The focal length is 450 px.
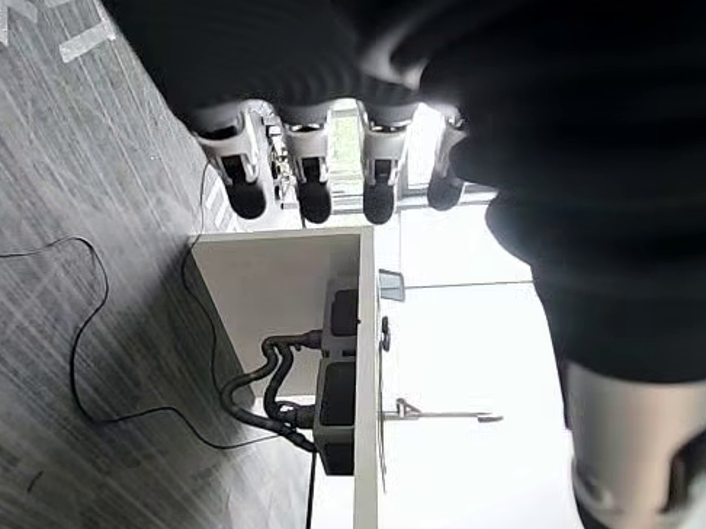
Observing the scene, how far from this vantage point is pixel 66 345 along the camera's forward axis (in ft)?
3.678

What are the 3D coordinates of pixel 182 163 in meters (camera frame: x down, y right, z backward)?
(-0.376, -0.636, -1.760)

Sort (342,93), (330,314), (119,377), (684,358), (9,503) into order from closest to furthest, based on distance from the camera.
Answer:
(684,358), (342,93), (9,503), (119,377), (330,314)

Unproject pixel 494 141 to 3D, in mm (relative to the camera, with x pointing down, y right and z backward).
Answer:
(-16, 19, -60)

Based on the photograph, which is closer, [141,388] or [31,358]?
[31,358]

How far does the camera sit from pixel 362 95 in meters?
0.086

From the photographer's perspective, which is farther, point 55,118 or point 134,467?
point 134,467

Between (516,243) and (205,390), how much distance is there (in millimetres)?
1964

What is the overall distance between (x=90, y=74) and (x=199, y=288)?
83.6cm

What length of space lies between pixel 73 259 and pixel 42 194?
0.557 feet

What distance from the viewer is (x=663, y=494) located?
72 millimetres

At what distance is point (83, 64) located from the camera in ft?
4.052

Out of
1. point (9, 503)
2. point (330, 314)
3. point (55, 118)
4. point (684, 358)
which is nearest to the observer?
point (684, 358)

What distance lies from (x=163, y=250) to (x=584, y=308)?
65.97 inches

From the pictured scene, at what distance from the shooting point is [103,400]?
4.093ft

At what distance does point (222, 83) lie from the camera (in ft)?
0.268

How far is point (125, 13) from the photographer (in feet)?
0.233

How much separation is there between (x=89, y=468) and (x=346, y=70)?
4.583ft

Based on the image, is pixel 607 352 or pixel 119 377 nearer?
pixel 607 352

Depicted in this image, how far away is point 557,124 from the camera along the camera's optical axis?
0.052 meters

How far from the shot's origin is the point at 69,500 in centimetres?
110.4

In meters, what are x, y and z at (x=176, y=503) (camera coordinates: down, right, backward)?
(0.820, -0.603, -1.580)

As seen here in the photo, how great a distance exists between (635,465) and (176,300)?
5.676ft
